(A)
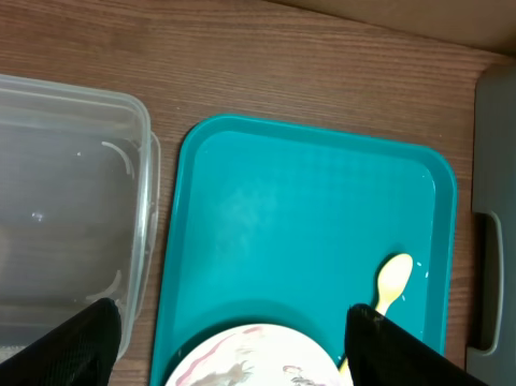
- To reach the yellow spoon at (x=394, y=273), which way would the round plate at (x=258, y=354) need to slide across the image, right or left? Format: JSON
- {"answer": "right"}
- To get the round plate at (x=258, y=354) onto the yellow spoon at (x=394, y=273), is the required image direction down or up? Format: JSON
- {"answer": "up"}
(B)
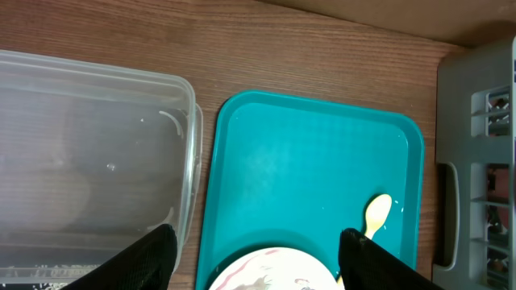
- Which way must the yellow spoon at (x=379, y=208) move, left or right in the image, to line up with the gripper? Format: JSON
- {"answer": "left"}
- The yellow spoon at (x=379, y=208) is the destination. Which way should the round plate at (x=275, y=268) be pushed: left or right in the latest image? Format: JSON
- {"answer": "right"}
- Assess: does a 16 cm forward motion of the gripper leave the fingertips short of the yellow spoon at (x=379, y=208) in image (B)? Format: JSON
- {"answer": true}
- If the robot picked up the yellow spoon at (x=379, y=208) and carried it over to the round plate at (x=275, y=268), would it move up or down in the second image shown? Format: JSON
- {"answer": "down"}
